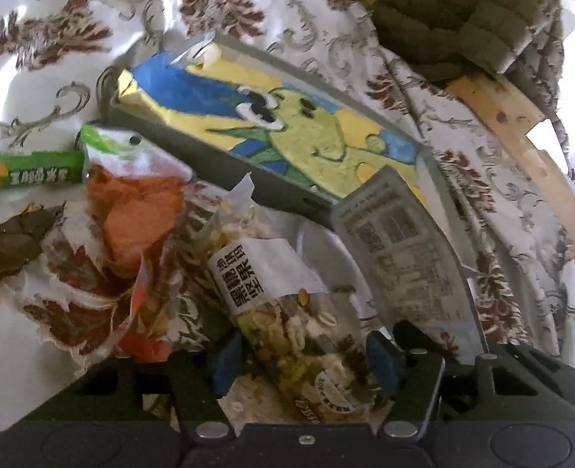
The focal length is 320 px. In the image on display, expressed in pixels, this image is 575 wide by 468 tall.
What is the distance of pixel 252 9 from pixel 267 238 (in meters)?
0.456

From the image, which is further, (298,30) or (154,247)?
(298,30)

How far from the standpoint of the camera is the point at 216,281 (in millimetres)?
146

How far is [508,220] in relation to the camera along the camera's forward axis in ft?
1.275

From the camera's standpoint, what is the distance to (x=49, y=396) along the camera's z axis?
8.7 centimetres

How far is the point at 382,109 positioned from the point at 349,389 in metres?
0.528

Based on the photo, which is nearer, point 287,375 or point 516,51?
point 287,375

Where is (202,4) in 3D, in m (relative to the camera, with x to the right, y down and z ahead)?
(-0.126, -0.332, 0.365)

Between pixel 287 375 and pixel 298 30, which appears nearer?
pixel 287 375

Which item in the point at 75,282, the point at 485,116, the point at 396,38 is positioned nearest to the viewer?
the point at 75,282

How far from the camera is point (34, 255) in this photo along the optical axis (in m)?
0.115

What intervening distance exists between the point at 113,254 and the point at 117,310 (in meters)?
0.027

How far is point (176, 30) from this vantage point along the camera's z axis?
0.336 metres

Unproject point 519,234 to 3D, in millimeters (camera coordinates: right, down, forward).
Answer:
(328, -6, 369)

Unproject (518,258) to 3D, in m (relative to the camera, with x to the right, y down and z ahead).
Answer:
(0.310, 0.028, 0.352)

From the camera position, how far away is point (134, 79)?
206mm

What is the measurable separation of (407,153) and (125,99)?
387 millimetres

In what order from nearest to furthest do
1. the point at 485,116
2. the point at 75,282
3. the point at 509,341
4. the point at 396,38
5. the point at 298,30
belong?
the point at 75,282 → the point at 509,341 → the point at 298,30 → the point at 485,116 → the point at 396,38

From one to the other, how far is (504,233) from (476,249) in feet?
0.187

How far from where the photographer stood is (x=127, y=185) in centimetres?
15.7

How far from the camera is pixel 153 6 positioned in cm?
30.8

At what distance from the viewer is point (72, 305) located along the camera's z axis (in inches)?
4.70

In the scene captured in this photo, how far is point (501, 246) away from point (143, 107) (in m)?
0.454
